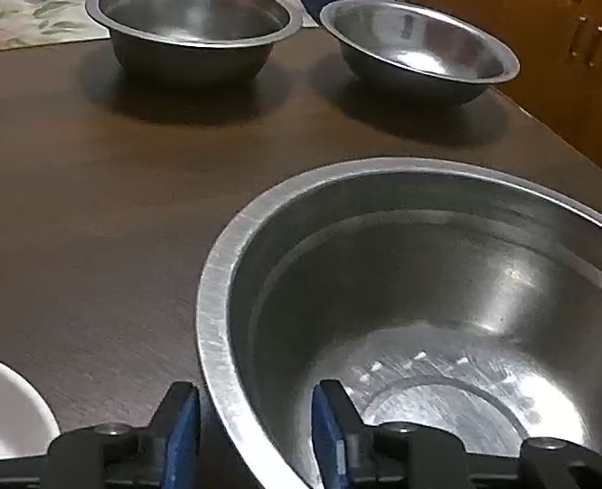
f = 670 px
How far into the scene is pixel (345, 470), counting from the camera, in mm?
It's roughly 104 millimeters from the lens.
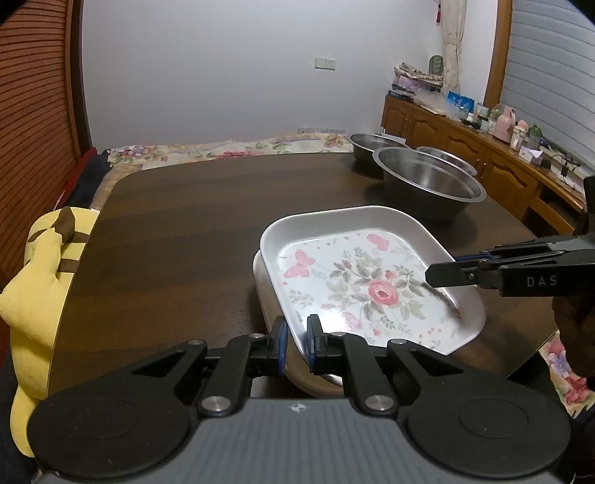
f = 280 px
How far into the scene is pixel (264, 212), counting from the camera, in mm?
It's roughly 333 millimeters from the lens.
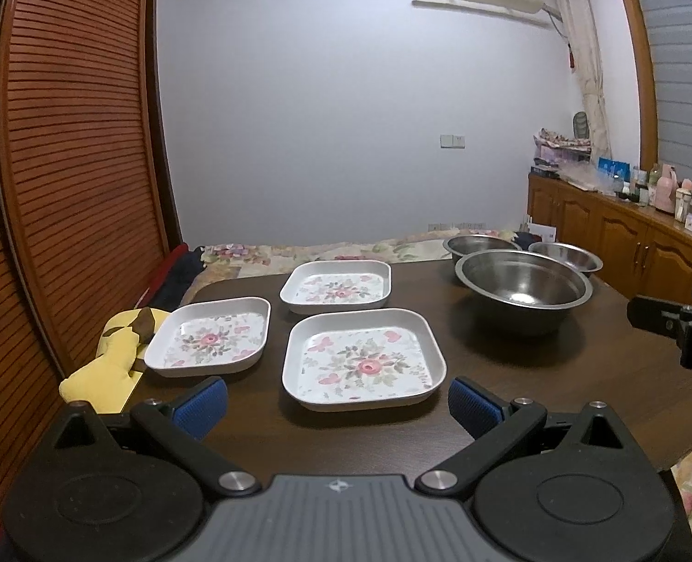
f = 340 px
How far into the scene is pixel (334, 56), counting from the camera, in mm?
It's roughly 1802 millimeters from the lens.
